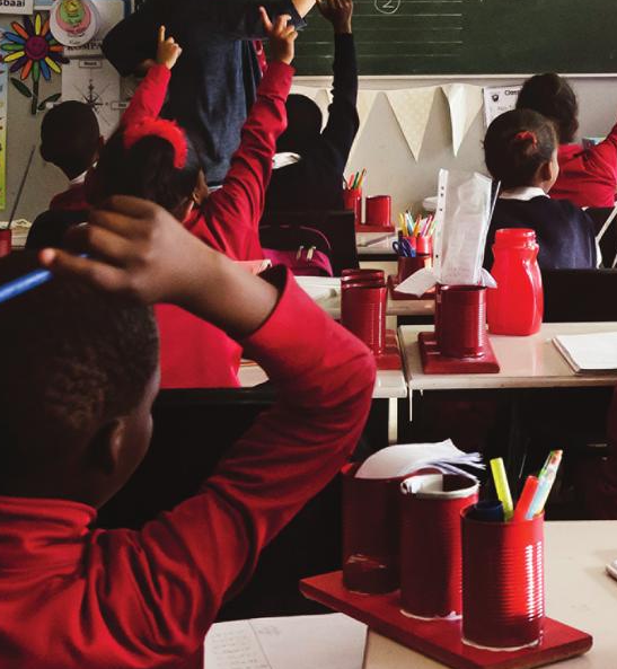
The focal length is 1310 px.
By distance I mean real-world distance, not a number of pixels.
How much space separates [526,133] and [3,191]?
10.2 feet

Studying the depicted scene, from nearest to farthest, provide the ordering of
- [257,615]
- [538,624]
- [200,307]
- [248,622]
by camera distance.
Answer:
[200,307] → [538,624] → [248,622] → [257,615]

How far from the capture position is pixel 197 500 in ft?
3.54

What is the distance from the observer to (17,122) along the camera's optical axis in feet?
18.4

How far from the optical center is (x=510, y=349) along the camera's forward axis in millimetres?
2773

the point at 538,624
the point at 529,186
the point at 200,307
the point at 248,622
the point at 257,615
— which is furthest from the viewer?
the point at 529,186

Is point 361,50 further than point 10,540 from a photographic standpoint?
Yes

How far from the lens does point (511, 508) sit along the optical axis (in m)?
1.24

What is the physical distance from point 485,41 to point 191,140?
1475mm

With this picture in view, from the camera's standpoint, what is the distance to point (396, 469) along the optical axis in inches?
53.5

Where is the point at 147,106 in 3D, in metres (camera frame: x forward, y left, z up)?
(3.78, 0.47, 0.66)

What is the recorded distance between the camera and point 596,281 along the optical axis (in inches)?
121

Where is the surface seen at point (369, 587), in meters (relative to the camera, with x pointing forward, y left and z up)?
(1.36, -0.06, -0.26)

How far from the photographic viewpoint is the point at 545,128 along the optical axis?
126 inches

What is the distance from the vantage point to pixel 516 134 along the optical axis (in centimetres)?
317

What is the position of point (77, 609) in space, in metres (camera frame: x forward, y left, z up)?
(0.99, 0.17, -0.20)

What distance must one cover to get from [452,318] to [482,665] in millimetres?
1455

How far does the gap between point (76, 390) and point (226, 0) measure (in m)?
3.97

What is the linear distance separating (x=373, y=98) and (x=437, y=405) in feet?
9.25

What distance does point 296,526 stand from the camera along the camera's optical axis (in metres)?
1.78

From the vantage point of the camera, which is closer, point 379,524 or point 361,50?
point 379,524

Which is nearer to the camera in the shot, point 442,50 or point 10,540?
point 10,540

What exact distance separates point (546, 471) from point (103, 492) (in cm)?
43
